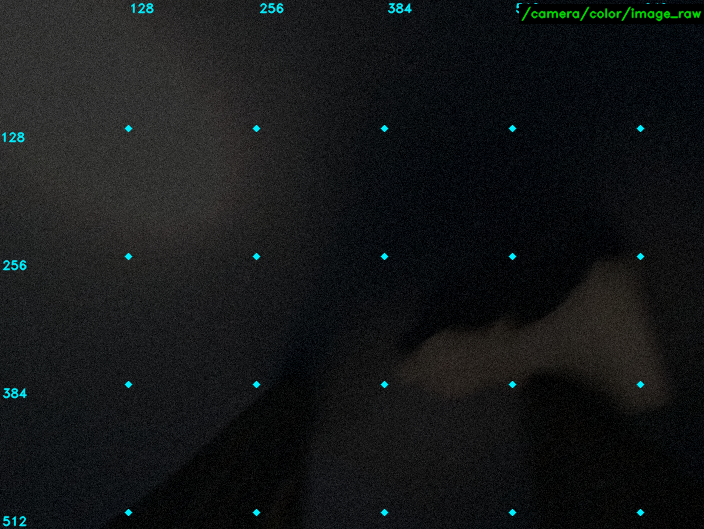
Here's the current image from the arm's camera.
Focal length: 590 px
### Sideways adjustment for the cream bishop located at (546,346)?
Measured sideways from the fingers, the position of the cream bishop located at (546,346) is 1.6 cm to the right.

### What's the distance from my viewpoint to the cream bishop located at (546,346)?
The cream bishop located at (546,346) has a depth from the camera of 8.2 cm.

